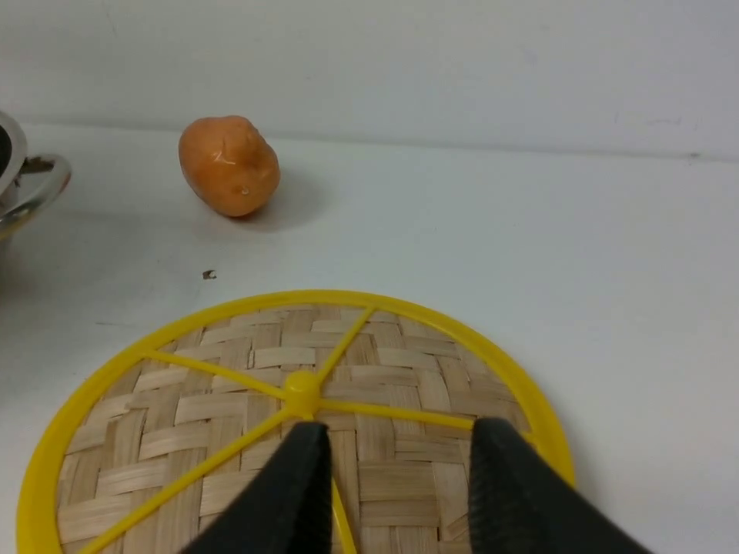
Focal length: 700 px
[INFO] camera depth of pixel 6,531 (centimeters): 28.0
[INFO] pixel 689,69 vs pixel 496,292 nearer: pixel 496,292
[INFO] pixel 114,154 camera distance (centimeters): 57.5
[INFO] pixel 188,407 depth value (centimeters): 29.7
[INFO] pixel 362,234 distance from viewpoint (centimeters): 47.2
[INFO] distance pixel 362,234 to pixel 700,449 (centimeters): 24.5
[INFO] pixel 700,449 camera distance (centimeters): 31.6
